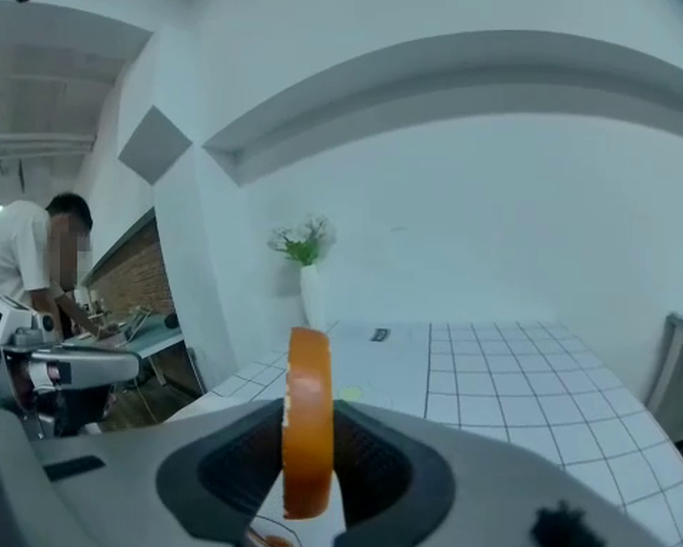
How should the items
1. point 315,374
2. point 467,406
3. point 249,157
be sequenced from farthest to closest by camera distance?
point 249,157
point 467,406
point 315,374

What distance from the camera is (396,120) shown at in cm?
55.4

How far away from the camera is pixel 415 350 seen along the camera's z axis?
0.468 m

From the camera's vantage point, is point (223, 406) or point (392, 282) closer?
point (223, 406)

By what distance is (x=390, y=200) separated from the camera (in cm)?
60.5

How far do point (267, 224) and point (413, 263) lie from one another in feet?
1.723

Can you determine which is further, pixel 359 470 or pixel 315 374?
pixel 315 374

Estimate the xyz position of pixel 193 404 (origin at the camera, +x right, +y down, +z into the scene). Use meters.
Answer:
(-0.267, 0.242, 0.299)

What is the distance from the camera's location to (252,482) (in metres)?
0.057

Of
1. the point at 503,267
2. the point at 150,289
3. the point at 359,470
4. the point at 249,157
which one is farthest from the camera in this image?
the point at 150,289

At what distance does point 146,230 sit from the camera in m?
1.117

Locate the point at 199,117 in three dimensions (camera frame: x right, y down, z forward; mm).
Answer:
(-504, -596, 608)

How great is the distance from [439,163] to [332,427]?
645mm

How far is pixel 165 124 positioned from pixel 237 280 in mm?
633

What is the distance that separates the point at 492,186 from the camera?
502 mm

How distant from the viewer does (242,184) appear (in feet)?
2.548

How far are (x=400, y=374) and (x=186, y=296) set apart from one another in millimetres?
842

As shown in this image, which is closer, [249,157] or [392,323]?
[392,323]

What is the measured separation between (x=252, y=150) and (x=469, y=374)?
953 millimetres

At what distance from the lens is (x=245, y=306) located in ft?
2.534

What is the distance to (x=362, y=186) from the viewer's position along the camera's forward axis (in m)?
0.626

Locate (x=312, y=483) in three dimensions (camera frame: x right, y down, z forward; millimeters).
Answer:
(-10, 89, 68)

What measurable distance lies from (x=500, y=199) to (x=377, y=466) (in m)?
0.652
